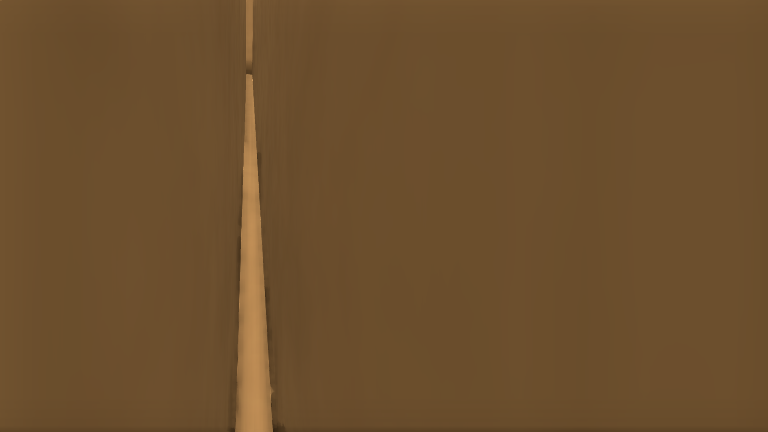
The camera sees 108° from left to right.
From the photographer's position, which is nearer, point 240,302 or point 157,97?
point 157,97

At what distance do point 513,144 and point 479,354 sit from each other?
5.3 cm

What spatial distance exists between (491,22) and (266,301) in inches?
38.77

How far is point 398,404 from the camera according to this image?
0.365 ft

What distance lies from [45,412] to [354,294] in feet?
0.40

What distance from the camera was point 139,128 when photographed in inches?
2.99

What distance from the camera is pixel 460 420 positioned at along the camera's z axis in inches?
3.10

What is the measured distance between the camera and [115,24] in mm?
62

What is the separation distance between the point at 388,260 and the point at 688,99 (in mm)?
97

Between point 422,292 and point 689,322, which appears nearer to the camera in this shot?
point 689,322

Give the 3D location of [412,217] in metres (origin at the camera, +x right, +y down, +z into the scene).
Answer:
(0.010, 0.001, 0.102)

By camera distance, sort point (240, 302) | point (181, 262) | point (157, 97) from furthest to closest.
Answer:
point (240, 302)
point (181, 262)
point (157, 97)

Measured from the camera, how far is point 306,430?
28.6cm

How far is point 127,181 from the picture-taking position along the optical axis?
6.9cm

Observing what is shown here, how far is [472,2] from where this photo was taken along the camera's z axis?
0.07 metres

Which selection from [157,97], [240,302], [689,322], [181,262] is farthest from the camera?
[240,302]

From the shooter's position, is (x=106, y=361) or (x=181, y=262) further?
(x=181, y=262)

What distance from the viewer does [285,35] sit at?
0.45m

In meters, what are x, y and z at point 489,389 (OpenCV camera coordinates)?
(0.026, 0.043, 0.069)

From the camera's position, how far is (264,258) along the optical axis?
102.1cm

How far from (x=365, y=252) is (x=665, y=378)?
0.374ft

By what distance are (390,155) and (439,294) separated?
6.0cm

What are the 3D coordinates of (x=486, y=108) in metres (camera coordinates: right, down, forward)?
(0.026, -0.027, 0.070)
